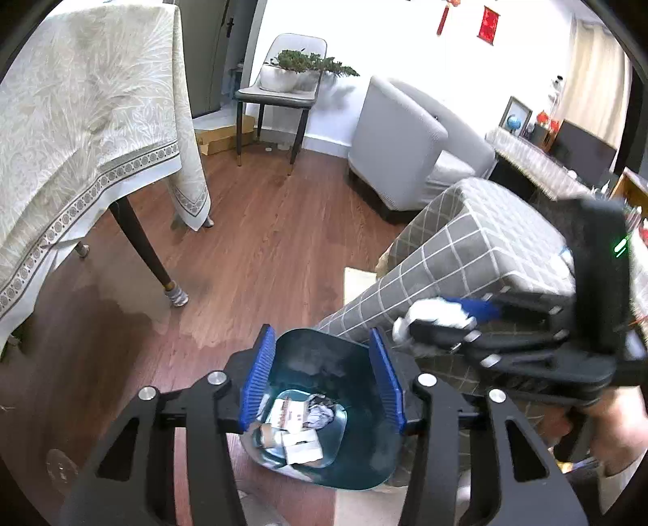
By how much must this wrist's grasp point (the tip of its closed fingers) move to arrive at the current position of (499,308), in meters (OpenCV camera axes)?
(0.136, -0.003, 0.023)

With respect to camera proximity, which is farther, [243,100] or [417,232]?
[243,100]

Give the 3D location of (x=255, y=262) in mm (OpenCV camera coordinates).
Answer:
(-224, -18, 822)

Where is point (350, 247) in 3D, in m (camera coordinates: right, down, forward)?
(0.111, -0.083, 0.982)

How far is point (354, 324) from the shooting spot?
1.196 ft

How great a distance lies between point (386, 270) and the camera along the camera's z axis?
55.3cm

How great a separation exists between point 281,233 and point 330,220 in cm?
24.5

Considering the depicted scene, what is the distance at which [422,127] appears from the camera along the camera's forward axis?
2.622 feet

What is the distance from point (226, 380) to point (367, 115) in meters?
1.270

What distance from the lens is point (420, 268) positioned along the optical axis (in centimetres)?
29.1

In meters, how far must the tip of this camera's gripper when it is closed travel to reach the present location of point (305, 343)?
0.286

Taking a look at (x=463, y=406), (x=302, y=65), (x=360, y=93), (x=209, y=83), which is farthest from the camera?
(x=209, y=83)

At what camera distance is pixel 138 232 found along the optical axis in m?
0.414

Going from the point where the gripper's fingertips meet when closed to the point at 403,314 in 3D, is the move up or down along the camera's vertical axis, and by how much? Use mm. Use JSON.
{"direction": "down", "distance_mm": 27}

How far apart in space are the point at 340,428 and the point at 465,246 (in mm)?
496

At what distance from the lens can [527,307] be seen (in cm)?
13.9

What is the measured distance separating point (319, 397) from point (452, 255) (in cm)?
45.5

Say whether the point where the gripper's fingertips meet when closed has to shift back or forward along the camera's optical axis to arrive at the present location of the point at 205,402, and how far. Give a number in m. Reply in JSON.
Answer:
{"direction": "back", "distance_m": 0.067}

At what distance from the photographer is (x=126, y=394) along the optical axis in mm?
421

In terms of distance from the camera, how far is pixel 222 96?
6.972 feet

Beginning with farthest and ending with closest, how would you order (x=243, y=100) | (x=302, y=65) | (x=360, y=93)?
(x=360, y=93), (x=243, y=100), (x=302, y=65)

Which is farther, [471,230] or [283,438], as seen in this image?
[283,438]

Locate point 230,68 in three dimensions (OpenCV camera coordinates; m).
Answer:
(-0.976, -2.127, 1.886)

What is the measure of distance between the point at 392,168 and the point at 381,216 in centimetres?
26.2

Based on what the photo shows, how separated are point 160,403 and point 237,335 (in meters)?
0.613

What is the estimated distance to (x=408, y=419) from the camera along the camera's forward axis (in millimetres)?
62
